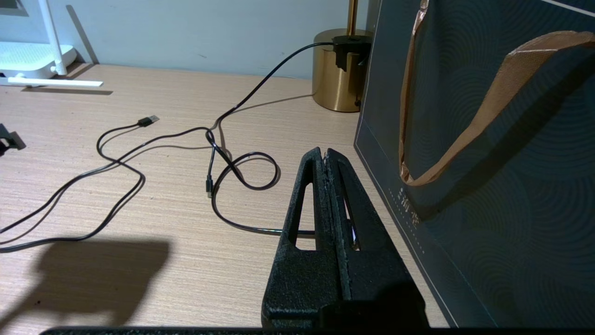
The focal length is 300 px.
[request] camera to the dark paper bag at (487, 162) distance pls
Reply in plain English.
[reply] I'd say 21.1 cm.
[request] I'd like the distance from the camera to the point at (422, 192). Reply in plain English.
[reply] Around 30.2 cm.
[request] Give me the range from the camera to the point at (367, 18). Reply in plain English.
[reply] Estimated at 54.2 cm.
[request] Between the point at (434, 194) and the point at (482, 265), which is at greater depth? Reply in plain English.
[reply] Looks like the point at (434, 194).
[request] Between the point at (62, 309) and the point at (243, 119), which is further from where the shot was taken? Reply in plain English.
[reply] My answer is the point at (243, 119).
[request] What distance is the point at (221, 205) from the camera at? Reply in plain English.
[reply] Maybe 38.7 cm.
